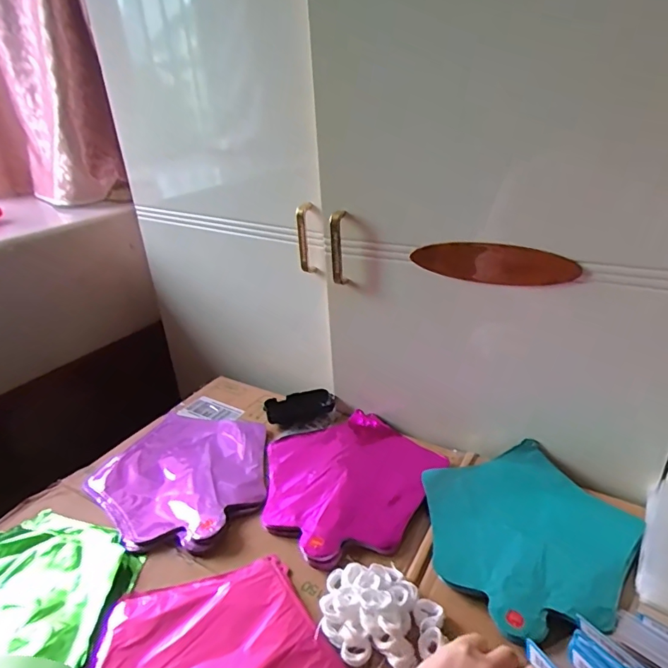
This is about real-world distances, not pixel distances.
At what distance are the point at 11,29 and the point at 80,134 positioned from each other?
1.440 ft

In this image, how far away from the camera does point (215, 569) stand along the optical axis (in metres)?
0.547

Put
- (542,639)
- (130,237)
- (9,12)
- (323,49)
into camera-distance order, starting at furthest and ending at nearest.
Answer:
(9,12), (130,237), (323,49), (542,639)

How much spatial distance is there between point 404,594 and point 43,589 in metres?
0.389

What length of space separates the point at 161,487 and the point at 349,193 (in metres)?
0.502

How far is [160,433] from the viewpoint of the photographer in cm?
77.1

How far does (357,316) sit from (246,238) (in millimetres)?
491

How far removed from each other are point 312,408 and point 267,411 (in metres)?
0.073

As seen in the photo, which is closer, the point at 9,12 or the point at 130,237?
the point at 130,237

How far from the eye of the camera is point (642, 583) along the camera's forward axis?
1.560 ft

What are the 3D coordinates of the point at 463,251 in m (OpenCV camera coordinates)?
(0.167, -0.106, 0.623)

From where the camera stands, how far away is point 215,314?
120.7cm

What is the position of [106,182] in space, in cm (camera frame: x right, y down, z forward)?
(-55.0, -36.6, 117.0)

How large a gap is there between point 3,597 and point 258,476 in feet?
0.991

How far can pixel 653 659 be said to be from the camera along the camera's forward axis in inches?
16.31

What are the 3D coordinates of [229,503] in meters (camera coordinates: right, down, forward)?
(-0.133, 0.215, 0.613)

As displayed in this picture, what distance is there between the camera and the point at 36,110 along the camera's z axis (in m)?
1.345

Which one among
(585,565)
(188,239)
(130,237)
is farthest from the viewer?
(130,237)

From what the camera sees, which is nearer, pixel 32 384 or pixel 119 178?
pixel 32 384

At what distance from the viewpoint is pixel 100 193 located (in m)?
1.178

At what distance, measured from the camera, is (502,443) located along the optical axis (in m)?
0.680

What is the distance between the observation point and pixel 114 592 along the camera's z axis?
1.686 ft

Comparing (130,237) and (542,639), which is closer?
(542,639)
